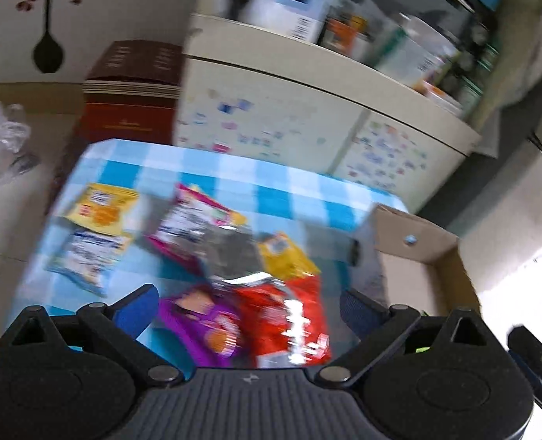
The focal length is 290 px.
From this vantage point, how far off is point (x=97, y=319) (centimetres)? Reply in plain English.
The camera is 7.7 cm from point (x=97, y=319).
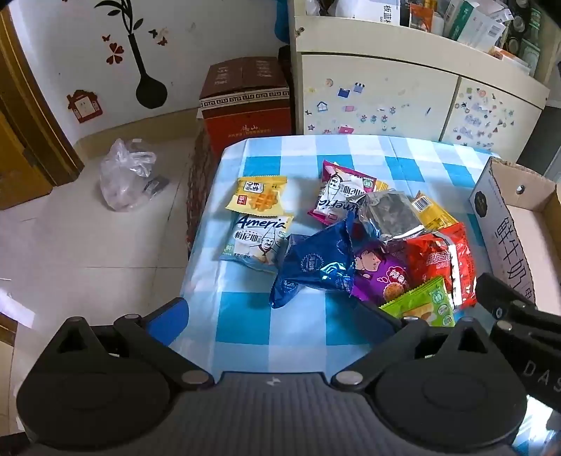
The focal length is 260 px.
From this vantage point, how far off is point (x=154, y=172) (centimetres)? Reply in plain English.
The camera is 74.9 cm from point (x=154, y=172).
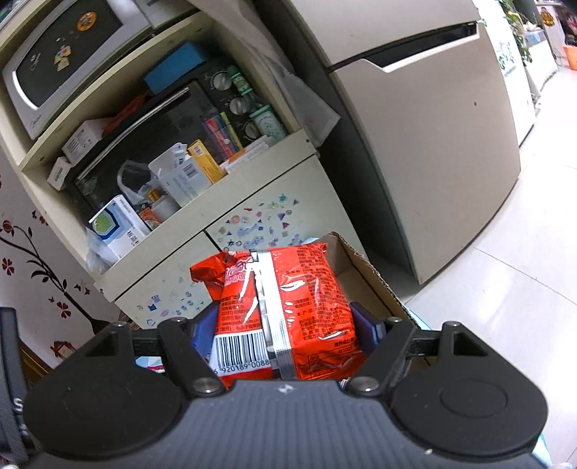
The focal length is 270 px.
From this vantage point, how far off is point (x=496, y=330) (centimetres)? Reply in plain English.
The camera is 42.1 cm from point (x=496, y=330).
